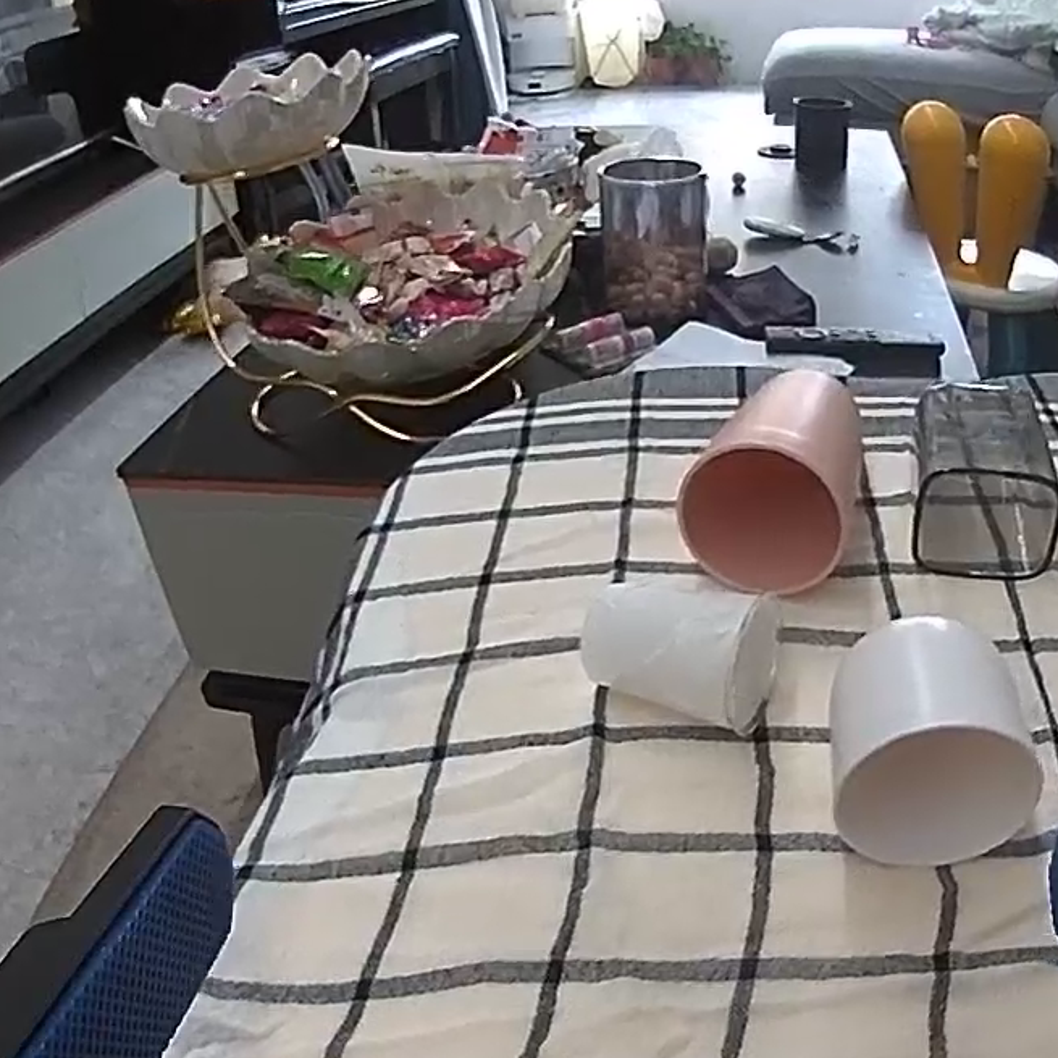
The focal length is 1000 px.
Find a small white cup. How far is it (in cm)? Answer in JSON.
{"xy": [684, 654], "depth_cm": 34.9}
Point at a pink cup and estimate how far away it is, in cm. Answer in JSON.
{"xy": [769, 485], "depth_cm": 42.6}
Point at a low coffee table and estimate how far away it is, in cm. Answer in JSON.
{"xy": [895, 277], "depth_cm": 101.0}
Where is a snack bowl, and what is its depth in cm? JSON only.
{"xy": [403, 301], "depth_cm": 73.5}
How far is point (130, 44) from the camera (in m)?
2.006
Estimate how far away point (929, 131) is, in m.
1.285
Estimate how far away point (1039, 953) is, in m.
0.278
